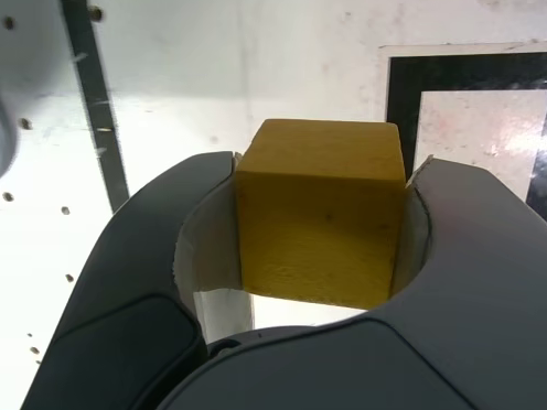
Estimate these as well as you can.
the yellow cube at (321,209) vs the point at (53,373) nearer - The point at (53,373)
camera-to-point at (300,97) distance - 0.248m
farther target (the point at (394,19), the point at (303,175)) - The point at (394,19)
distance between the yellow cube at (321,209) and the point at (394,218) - 0.016m
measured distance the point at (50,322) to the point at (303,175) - 0.376m
